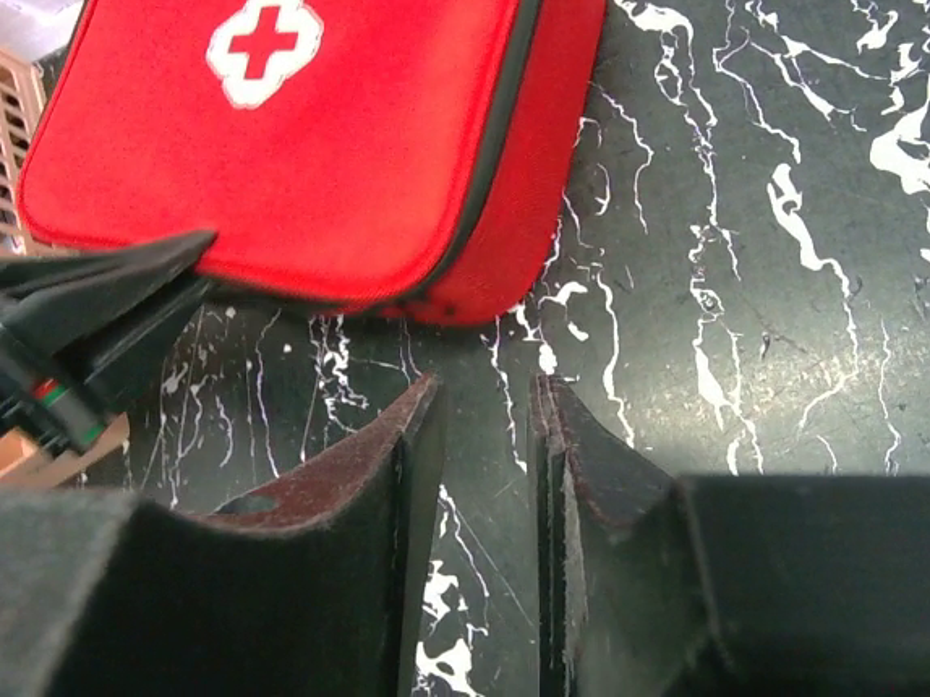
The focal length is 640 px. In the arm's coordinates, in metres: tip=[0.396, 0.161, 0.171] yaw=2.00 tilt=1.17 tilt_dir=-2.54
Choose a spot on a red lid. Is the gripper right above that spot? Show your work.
Red lid: at (354, 36)
Going straight down, the gripper lands at: (617, 433)
Gap right in the picture ≈ -0.080 m
Gap up in the picture ≈ 0.154 m
Picture right, in the arm's axes = (cos(yaw), sin(yaw)) = (cos(2.00), sin(2.00)) = (-0.416, 0.909)
Picture up, in the arm's axes = (-sin(yaw), cos(yaw)) = (-0.909, -0.416)
Move = gap right × picture right + gap up × picture up = -0.080 × (-0.416, 0.909) + 0.154 × (-0.909, -0.416) = (-0.107, -0.137) m
Goal = tip + move = (0.396, 0.161) + (-0.107, -0.137) = (0.289, 0.024) m
Distance to move = √((-0.107)² + (-0.137)²) = 0.174 m
Lined up (within 0.02 m)? 0.174 ≥ 0.02, so no
